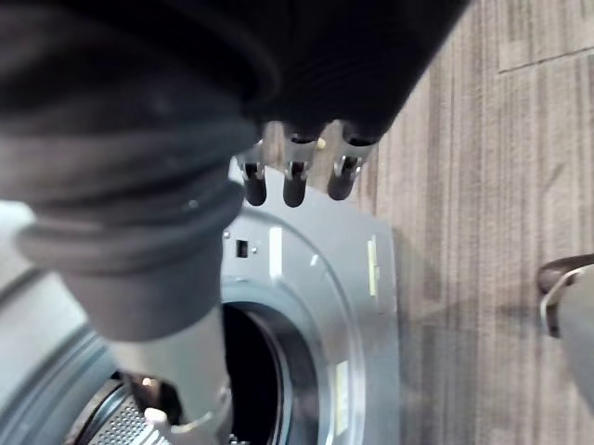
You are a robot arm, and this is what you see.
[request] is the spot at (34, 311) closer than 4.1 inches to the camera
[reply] No.
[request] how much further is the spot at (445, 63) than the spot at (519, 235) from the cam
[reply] 4.0 inches.
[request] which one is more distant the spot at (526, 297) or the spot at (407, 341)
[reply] The spot at (407, 341).
